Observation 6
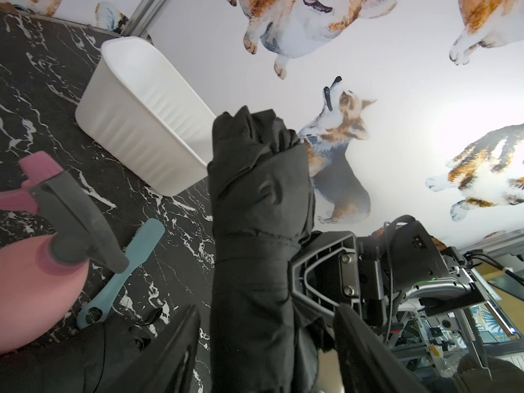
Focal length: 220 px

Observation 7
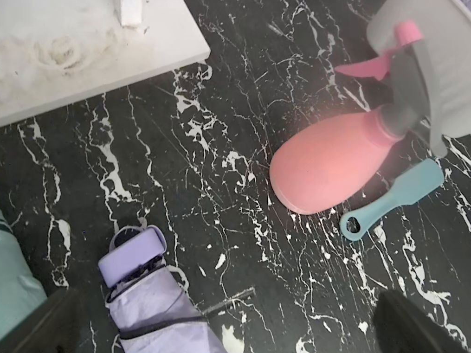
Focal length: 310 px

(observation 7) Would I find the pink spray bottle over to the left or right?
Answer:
Right
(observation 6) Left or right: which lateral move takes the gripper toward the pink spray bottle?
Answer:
Left
